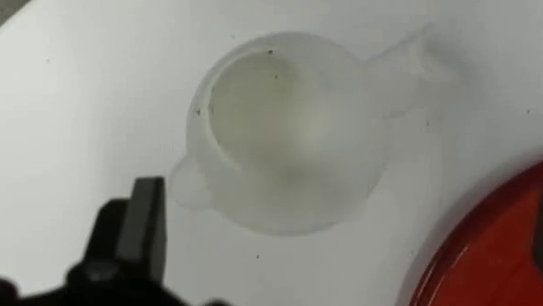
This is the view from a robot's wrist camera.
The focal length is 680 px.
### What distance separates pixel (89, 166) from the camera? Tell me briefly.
It's about 36.2 centimeters away.

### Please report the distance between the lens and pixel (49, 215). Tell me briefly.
About 36.3 centimeters.

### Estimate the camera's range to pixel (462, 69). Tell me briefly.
Approximately 37.1 centimeters.

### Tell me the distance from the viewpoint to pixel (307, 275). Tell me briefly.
Approximately 38.2 centimeters.

